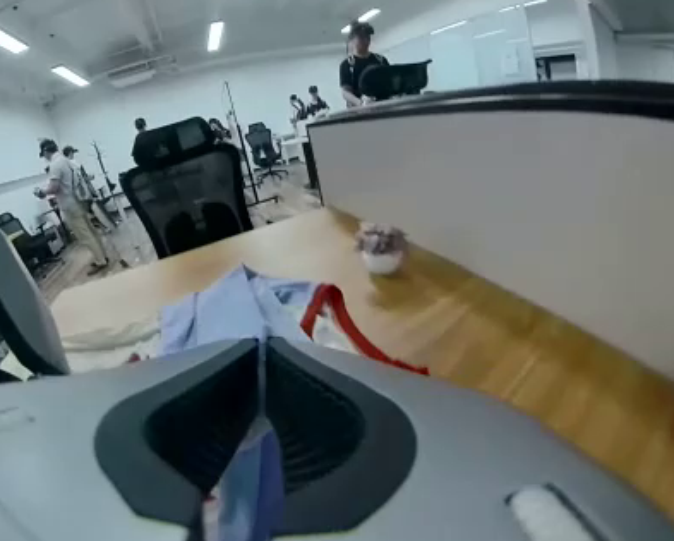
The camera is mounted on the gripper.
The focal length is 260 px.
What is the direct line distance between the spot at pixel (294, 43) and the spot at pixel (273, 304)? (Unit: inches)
Approximately 258.7 in.
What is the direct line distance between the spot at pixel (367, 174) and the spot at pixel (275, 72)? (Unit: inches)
Approximately 234.1 in.
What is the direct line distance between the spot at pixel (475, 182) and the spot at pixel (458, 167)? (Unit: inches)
Approximately 1.3 in.
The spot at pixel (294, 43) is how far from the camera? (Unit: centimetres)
The spot at pixel (294, 43) sits about 445.2 cm away.
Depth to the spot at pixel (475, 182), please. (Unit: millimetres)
Roughly 341 mm.
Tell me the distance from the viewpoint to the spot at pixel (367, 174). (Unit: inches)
I'd say 21.2 in.
